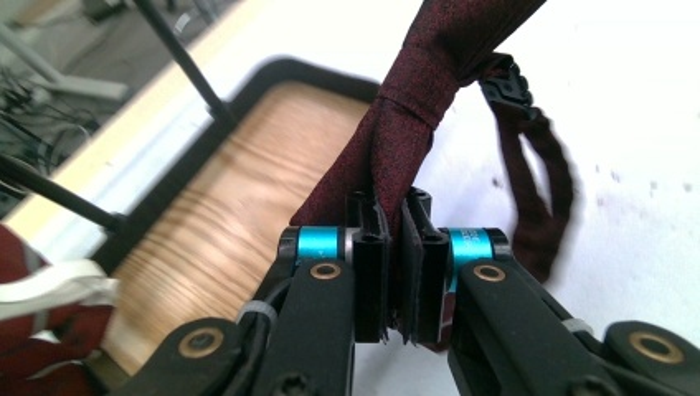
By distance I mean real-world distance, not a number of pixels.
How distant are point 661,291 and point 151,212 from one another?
0.861 feet

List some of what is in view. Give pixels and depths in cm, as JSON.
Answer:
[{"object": "dark red necktie", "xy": [413, 108], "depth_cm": 8.6}]

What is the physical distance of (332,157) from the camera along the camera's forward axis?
21.7 centimetres

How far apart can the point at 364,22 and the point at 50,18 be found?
229.8 centimetres

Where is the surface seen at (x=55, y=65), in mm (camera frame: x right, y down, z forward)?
(-1319, -592, 1590)

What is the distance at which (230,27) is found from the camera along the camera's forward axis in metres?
0.34

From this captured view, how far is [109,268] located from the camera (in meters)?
0.20

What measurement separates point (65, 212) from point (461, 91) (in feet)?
0.94

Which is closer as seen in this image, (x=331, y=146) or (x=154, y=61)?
(x=331, y=146)

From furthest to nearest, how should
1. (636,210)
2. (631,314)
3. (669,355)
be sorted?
(636,210) → (631,314) → (669,355)

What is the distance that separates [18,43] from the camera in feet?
4.08

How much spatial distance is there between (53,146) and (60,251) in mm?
1363

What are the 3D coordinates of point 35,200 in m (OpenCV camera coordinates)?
(-0.250, 0.002, 0.282)

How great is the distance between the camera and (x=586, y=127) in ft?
0.66

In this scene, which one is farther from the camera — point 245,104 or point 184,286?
point 245,104

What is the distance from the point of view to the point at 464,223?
0.19m

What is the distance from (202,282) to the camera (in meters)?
0.19

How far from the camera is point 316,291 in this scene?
6.1cm
